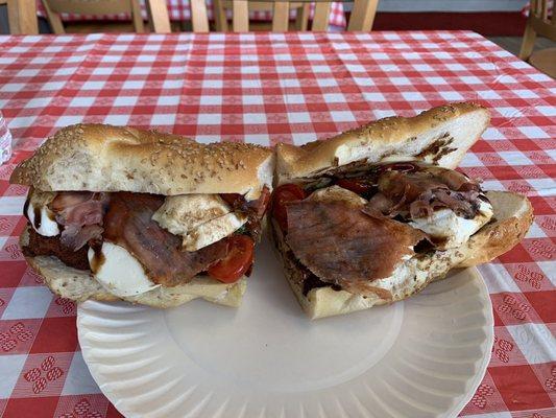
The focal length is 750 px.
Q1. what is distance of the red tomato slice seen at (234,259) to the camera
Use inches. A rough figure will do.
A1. 16in.

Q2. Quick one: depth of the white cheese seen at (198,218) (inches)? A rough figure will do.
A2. 16in.

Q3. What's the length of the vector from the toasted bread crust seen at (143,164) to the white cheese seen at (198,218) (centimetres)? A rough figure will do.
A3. 4cm.

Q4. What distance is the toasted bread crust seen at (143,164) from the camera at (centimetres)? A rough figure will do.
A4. 40cm.

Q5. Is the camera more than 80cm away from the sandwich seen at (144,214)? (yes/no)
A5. No.

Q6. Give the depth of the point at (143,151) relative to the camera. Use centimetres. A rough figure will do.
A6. 40cm.

